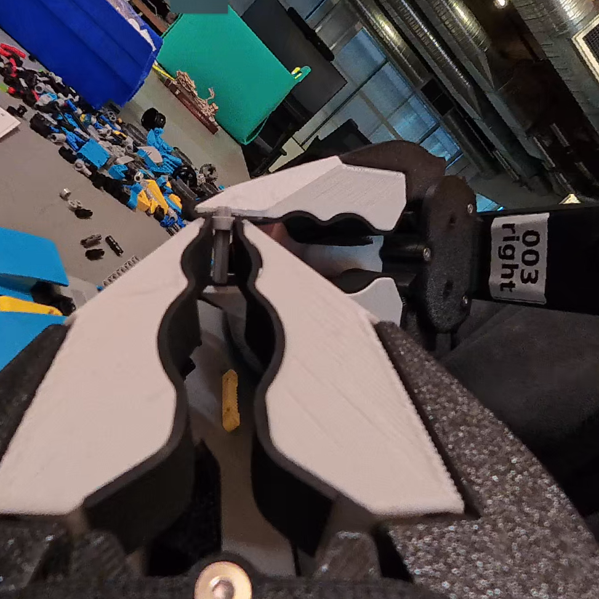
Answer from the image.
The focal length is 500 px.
### For this image, determine the depth of the spot at <176, 257>. Give it in millimetres. Digits only.
111

### What is the distance between the camera and the spot at <96, 225>? Give it in millimetres. Digits only.
352

### How far into the scene is the spot at <298, 535>, counting from the camera? Give it in millimetres. Digits only.
77

### Tell me the distance between the camera and the spot at <240, 49>. Give it in millimetres. Digits only.
1414

### What is the distance between the camera and the spot at <124, 135>? Give it in millimetres. Digits only.
536

### In this picture, how far from the camera is the spot at <377, 439>? Give it in millimetres. Digits only.
76

